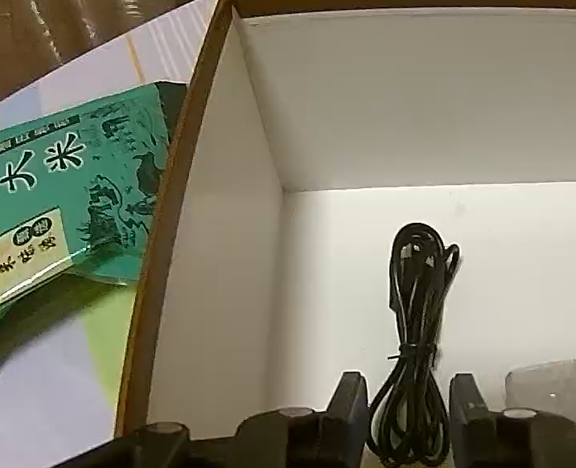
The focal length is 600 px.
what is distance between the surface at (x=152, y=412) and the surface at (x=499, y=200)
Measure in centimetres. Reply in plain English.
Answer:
Straight-line distance, the surface at (x=152, y=412) to the surface at (x=499, y=200): 19.5 centimetres.
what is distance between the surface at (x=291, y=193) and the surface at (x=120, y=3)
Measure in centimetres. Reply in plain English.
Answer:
Straight-line distance, the surface at (x=291, y=193) to the surface at (x=120, y=3): 110.8 centimetres.
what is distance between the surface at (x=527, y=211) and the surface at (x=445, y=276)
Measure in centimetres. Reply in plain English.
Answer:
Straight-line distance, the surface at (x=527, y=211) to the surface at (x=445, y=276): 5.7 centimetres.
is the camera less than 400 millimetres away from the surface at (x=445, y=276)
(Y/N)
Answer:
Y.
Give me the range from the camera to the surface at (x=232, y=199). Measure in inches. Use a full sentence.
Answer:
The range from the camera to the surface at (x=232, y=199) is 8.1 inches.
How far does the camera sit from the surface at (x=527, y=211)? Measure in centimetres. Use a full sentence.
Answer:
Seen from the camera, the surface at (x=527, y=211) lies at a depth of 26.0 centimetres.
